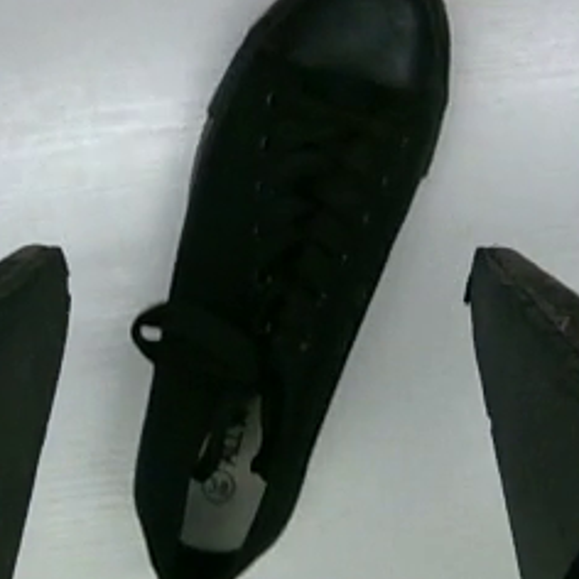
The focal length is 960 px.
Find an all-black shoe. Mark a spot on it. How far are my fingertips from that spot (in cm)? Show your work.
Where the fingertips would meet: at (266, 263), depth ≈ 14.9 cm
All-black shoe: at (327, 114), depth ≈ 35.4 cm
Forward = object depth - fingertip depth = 35.4 - 14.9 = 20.5 cm
Right of the fingertips ≈ 1.4 cm
Down from the fingertips ≈ -3.3 cm
Distance = √(forward² + right² + down²) = √(20.5² + 1.4² + (-3.3)²) = 20.8 cm
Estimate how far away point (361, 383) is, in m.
0.404
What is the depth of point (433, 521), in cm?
40.2
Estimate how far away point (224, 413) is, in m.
0.340
